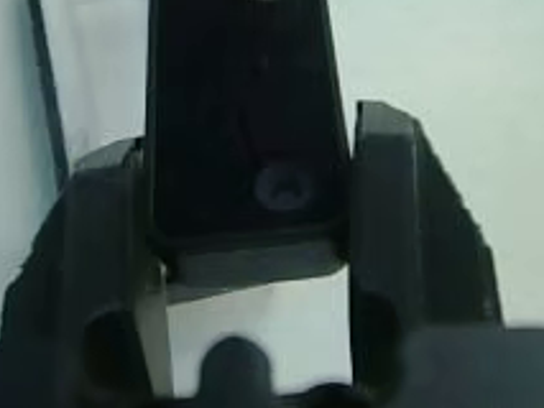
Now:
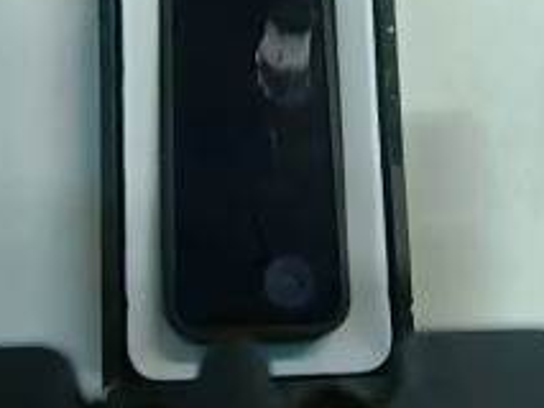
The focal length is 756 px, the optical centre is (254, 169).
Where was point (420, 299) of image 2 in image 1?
hidden
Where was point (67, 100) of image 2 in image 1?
[15, 141]
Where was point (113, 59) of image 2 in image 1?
[48, 91]
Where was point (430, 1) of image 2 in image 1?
hidden
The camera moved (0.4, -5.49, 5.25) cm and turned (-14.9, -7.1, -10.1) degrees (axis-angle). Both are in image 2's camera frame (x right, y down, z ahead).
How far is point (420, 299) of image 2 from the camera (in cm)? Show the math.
Same point in image 1: hidden, so can't triangulate
Depth by eye ~ 14.1 cm
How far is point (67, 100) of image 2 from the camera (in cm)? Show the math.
Same point in image 1: (15, 141)
Lens distortion: small
With the camera's turn undone = (15, 141) rotated by (14.9, 7.1, 10.1) degrees = (132, -93)
Shift in y = -93 - 100 = -193 px
Pixels from centre = -93 - 169 = -262 px
Depth = (focal length * move down - pixels from centre * move ahead) / shift = (756 * (-5.49) - (-262) * 5.25) / (-193) = (-4150.44 - (-1375.5)) / (-193) = -2774.94 / (-193) = 14.4 cm
